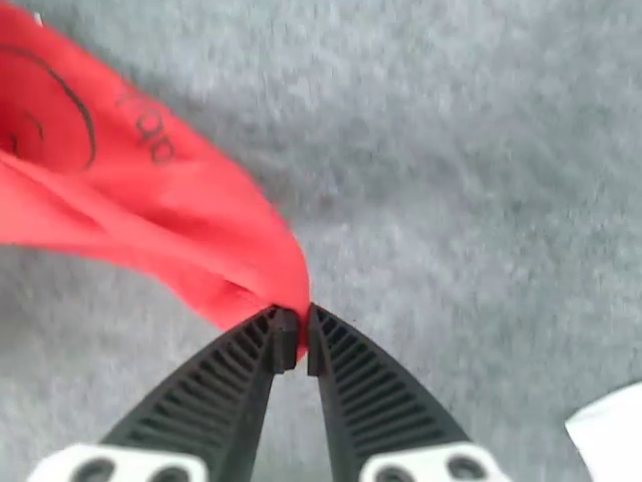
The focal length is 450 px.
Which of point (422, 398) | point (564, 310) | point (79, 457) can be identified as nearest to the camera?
point (79, 457)

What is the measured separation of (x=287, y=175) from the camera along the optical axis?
0.246m

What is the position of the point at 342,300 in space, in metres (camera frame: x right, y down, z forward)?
(0.007, 0.034, 0.261)

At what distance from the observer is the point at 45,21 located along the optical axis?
22.7 cm

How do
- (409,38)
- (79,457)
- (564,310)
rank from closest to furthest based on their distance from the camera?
(79,457)
(409,38)
(564,310)

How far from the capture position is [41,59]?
0.676ft

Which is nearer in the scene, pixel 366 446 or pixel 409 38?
pixel 366 446

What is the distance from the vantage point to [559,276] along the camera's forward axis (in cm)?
26.5

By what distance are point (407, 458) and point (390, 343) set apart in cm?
19.5

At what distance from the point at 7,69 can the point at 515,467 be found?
0.356 meters

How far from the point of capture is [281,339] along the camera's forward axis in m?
0.122

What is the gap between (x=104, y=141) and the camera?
0.668ft

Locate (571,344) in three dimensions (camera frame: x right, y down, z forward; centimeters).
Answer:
(14.5, 6.2, 27.3)

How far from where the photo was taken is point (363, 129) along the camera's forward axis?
0.800 ft

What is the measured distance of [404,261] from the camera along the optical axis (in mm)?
258

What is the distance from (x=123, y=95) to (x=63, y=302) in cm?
12.4

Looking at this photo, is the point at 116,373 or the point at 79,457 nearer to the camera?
the point at 79,457

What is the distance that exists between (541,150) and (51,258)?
276mm

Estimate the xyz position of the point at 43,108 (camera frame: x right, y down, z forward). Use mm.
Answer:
(-132, -61, 208)

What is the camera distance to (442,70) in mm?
241

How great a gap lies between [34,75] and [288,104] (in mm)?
118

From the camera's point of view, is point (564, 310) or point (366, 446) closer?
point (366, 446)

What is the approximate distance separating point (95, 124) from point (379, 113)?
0.455 feet
